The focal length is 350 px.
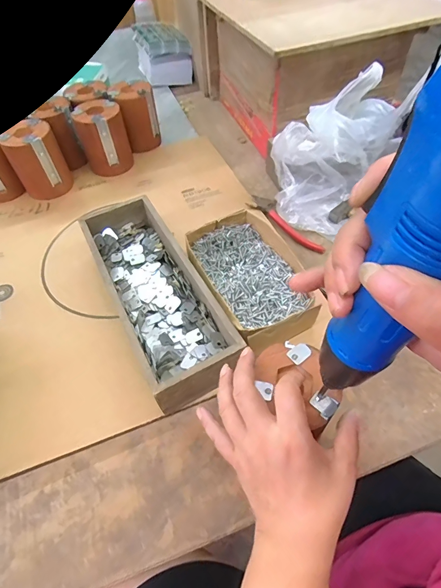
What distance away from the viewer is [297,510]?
223mm

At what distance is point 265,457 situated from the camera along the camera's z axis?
242mm

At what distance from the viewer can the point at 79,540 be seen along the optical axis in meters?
0.316

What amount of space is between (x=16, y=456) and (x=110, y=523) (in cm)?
11.8

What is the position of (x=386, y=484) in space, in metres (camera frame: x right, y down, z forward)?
(0.187, 0.216, 0.393)

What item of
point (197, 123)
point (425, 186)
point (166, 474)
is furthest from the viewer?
point (197, 123)

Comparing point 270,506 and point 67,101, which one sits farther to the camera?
point 67,101

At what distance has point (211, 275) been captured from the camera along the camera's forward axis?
45.8 centimetres

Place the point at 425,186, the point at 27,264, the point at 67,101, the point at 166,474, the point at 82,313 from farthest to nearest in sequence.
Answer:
the point at 67,101 > the point at 27,264 > the point at 82,313 > the point at 166,474 > the point at 425,186

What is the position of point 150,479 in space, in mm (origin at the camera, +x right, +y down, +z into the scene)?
(-69, 184, 344)

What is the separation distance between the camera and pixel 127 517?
0.325 meters

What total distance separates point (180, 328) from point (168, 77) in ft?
2.244

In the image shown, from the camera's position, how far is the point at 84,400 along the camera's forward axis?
39.0cm

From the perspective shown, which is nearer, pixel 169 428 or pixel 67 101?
pixel 169 428

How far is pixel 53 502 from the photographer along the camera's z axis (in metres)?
0.336

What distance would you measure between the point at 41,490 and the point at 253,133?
2.113ft

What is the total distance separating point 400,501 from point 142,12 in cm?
124.1

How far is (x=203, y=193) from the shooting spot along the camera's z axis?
1.932ft

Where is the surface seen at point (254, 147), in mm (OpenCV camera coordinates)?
(65, -282, 671)

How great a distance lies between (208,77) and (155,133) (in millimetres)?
229

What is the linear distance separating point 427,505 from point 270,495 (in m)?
0.258

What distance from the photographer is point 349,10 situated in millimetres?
519

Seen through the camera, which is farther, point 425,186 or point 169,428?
point 169,428
